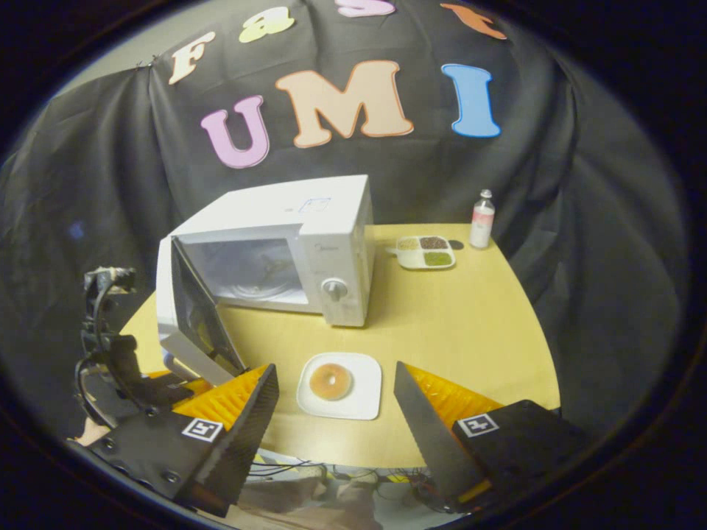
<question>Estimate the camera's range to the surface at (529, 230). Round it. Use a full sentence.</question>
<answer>In this image, the depth of the surface at (529, 230) is roughly 0.70 metres.</answer>
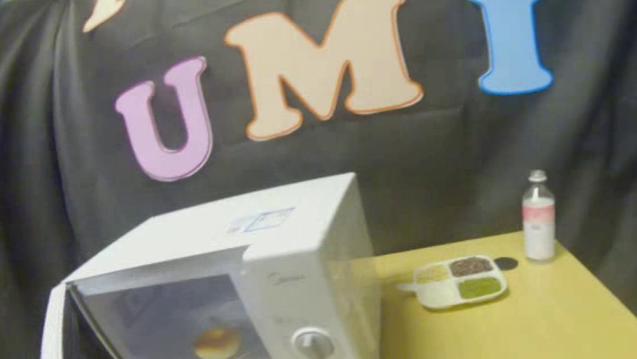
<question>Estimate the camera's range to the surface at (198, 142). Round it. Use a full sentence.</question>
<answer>In this image, the depth of the surface at (198, 142) is roughly 0.77 metres.</answer>
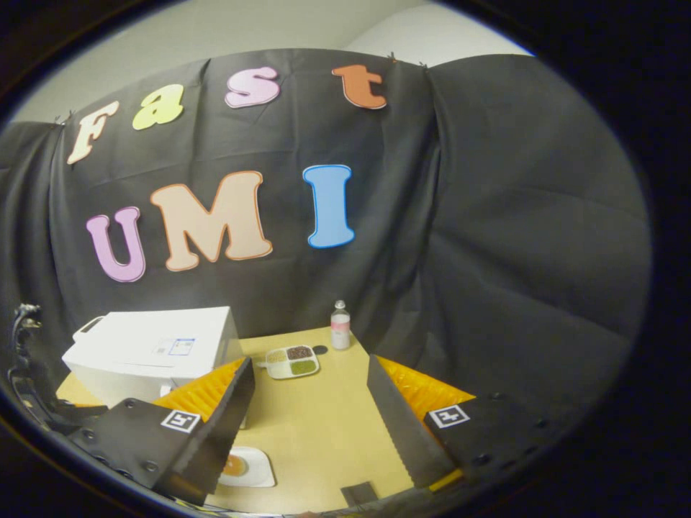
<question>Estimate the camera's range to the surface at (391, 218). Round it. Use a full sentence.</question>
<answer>In this image, the depth of the surface at (391, 218) is roughly 0.78 metres.</answer>
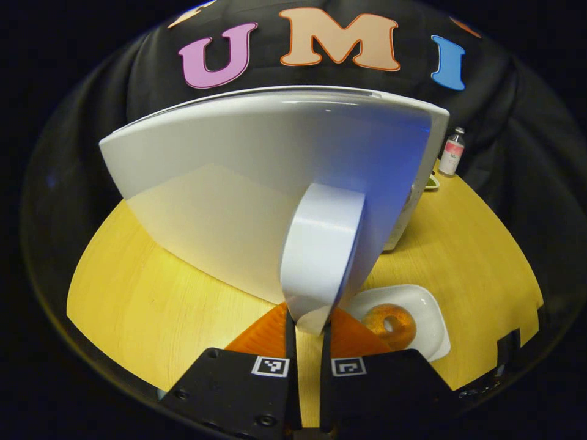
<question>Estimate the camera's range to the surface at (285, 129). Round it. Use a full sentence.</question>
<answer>In this image, the depth of the surface at (285, 129) is roughly 0.06 metres.</answer>
